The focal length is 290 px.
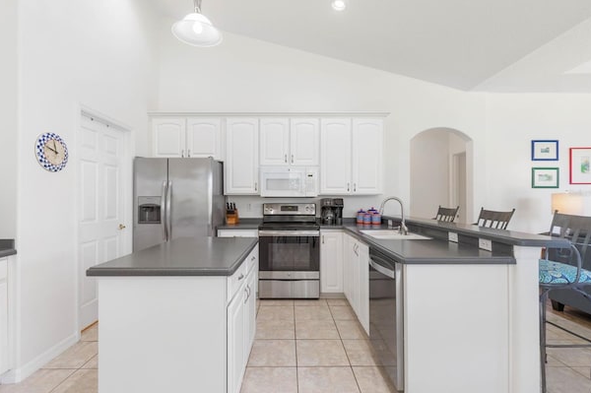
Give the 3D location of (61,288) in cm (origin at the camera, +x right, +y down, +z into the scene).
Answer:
(-194, 76, 234)

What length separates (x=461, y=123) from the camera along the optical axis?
433 cm

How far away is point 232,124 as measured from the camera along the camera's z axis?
3.84 meters

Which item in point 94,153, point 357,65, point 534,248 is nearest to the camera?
point 534,248

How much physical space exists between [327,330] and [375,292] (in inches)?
34.9

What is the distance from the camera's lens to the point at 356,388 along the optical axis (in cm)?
193

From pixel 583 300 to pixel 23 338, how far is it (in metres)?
4.65

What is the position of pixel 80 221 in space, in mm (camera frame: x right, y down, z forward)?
(-2013, 229, 2638)

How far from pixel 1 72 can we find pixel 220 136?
7.10 feet

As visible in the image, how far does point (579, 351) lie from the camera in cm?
242

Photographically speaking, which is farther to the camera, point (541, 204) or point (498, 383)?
point (541, 204)

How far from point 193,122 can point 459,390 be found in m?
3.79

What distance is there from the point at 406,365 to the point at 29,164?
287 cm

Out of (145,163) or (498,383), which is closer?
(498,383)

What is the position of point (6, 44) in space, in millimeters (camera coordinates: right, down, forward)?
(-2036, -1068, 1959)

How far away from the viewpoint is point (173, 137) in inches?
151

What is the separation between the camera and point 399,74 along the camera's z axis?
4264 mm

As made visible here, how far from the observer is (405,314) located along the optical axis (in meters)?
1.69

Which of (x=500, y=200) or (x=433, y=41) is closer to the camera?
(x=433, y=41)

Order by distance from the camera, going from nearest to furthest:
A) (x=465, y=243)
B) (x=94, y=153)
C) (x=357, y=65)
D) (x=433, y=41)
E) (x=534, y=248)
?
(x=534, y=248)
(x=465, y=243)
(x=94, y=153)
(x=433, y=41)
(x=357, y=65)

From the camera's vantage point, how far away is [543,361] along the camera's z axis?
1.80 m

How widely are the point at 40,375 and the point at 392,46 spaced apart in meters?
4.68

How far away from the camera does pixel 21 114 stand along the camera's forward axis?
1983mm
